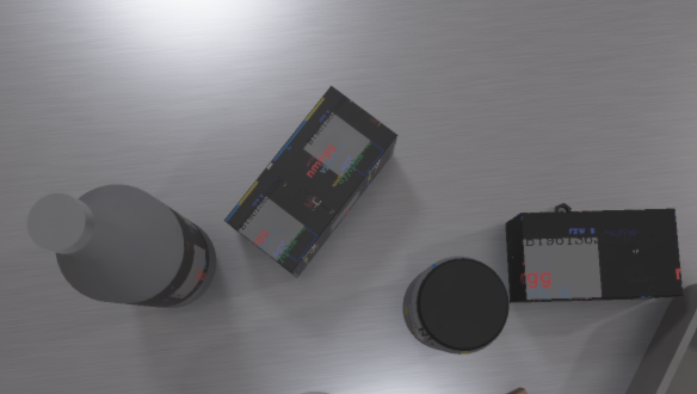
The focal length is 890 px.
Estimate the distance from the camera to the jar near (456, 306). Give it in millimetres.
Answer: 617 millimetres.
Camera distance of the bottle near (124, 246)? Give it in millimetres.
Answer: 531 millimetres.
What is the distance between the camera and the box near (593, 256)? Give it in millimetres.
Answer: 688 millimetres.
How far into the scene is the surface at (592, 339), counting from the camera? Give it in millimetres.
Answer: 749 millimetres.
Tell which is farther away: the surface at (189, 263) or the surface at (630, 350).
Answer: The surface at (630, 350).
